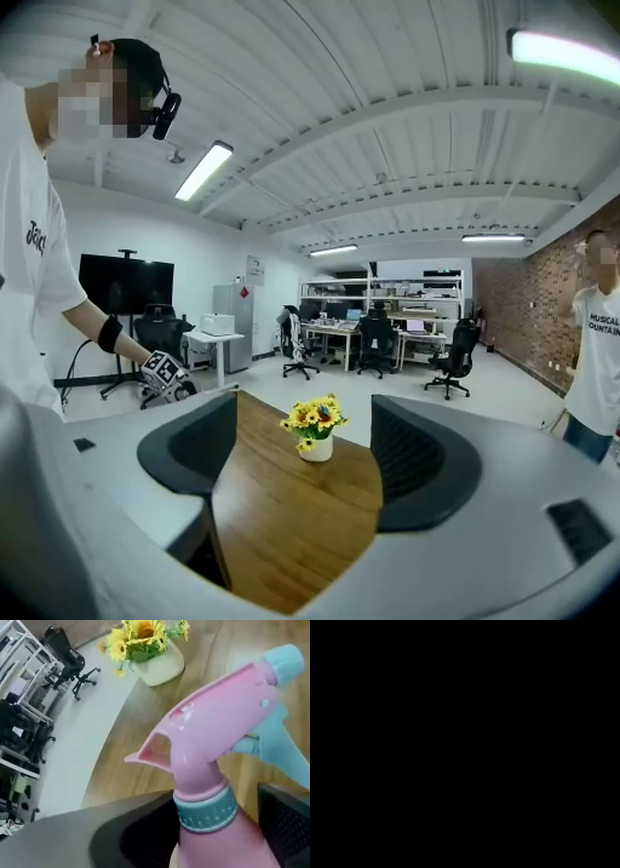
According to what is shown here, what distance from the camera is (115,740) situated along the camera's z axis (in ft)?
1.347

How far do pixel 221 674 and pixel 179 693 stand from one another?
0.351 ft

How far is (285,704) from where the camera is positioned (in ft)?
0.619

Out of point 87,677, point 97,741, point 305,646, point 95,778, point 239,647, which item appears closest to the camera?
point 305,646

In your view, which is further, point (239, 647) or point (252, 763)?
point (239, 647)

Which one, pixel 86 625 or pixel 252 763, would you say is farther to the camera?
pixel 86 625

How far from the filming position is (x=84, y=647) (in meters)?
4.405

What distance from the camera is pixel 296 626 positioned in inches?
8.09

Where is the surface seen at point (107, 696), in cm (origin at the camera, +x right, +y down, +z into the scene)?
(-63.6, -59.4, 205.6)

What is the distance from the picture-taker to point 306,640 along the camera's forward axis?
0.183m

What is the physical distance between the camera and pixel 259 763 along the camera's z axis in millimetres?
196

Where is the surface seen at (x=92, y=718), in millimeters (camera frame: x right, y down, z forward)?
(-793, -290, 2025)

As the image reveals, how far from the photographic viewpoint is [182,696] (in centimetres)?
33.7

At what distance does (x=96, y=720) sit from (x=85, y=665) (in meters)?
2.109

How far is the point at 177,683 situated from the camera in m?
0.363

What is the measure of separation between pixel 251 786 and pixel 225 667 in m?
0.261

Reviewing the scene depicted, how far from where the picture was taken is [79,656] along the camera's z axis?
225.0cm

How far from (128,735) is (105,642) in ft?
0.816

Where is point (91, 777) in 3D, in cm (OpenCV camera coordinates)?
(-16.1, 8.4, 41.4)

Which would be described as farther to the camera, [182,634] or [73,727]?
[73,727]

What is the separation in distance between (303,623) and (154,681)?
445 millimetres

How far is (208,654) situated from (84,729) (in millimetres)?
1984

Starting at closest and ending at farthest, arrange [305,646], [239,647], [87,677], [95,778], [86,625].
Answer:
[305,646]
[239,647]
[95,778]
[87,677]
[86,625]
